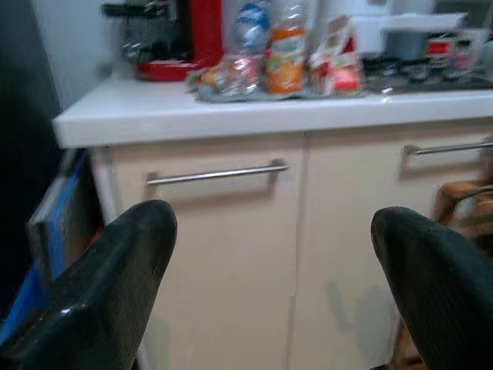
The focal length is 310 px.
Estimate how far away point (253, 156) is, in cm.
46.1
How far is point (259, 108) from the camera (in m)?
0.431
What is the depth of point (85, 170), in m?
0.428
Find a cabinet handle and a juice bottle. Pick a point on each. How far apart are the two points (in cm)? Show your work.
Cabinet handle: at (276, 166), depth ≈ 47.0 cm
Juice bottle: at (286, 59), depth ≈ 45.8 cm
Offset in the image plane ≈ 15.6 cm
Depth offset = 47.0 - 45.8 = 1.2 cm
Total distance = sqrt(offset in the image plane^2 + depth offset^2) = sqrt(15.6^2 + 1.2^2) = 15.6 cm
